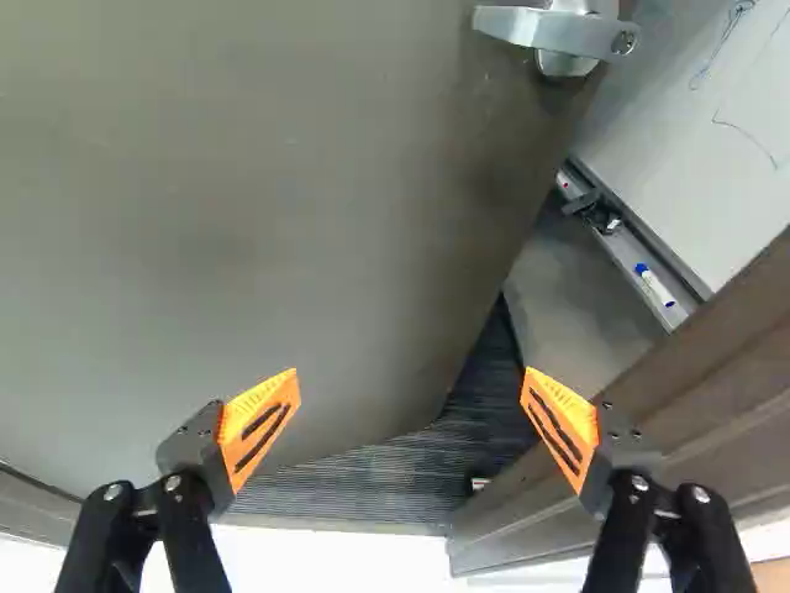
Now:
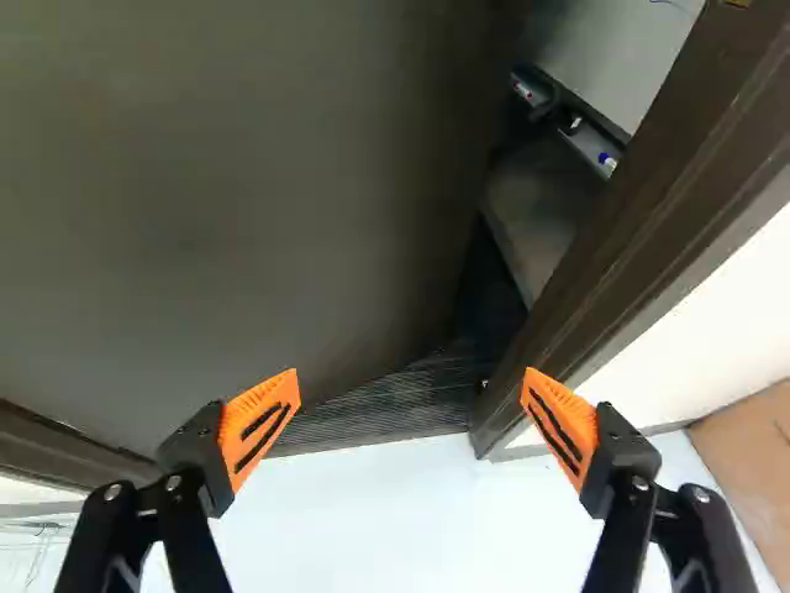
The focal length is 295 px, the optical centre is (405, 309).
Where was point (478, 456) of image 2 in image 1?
[453, 573]
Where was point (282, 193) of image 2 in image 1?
[277, 265]
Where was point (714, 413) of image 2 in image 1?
hidden
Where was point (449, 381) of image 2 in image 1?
[436, 467]
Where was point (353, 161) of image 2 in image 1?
[365, 243]
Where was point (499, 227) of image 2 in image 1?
[515, 303]
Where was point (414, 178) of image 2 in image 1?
[430, 266]
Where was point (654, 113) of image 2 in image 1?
[744, 290]
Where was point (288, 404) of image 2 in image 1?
on the gripper
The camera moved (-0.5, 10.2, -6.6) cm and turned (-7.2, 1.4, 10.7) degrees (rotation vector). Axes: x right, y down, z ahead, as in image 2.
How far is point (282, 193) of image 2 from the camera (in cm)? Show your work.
In image 1: (277, 265)
Lens distortion: small
With the camera's turn undone = (277, 265) rotated by (7.2, -1.4, -10.7) degrees = (256, 252)
Disparity in y = 252 − 193 = 59 px
Pixels from centre = 252 − 309 = -57 px
Depth = (focal length × move down − pixels from centre × move ahead) / disparity = (295 × 10.2 − (-57) × (-6.6)) / 59 = (3009 − 376.2) / 59 = 2632.8 / 59 = 44.6 cm
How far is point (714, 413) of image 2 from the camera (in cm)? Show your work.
In image 1: hidden, so can't triangulate
Estimated depth ≈ 89.9 cm
